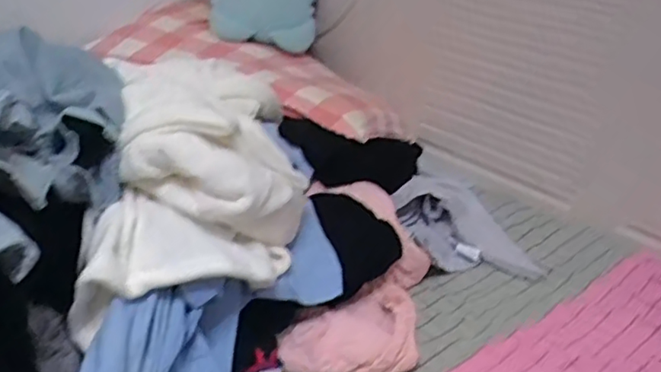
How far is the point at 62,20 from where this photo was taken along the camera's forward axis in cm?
176.8

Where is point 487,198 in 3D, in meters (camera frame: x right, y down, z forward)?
(0.367, 0.028, 1.405)

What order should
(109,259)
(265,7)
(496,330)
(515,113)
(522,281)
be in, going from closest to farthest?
(109,259) → (496,330) → (522,281) → (515,113) → (265,7)

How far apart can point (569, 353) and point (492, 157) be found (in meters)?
0.59

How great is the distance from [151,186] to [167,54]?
0.71 meters

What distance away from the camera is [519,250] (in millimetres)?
1086

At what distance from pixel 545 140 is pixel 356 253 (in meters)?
0.59

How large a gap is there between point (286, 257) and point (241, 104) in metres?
0.37

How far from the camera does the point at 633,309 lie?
0.97 meters

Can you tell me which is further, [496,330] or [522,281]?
[522,281]

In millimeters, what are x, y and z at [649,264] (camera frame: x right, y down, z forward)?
(558, 137, 1058)

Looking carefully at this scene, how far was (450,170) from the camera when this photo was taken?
145.0 cm

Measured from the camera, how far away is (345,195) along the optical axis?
0.98m

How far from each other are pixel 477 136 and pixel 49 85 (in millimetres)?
965

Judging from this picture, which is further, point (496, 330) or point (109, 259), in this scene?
point (496, 330)

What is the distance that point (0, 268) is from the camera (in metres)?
0.54

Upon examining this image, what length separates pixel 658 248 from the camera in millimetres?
1110

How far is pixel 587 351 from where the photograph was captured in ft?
2.94

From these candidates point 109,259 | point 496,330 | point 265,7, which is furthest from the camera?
point 265,7

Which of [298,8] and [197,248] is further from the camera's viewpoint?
[298,8]

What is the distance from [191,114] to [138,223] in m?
0.14

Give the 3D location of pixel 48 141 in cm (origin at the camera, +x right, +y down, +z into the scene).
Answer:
(-33.0, -5.3, 70.1)

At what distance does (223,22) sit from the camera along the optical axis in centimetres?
145.8
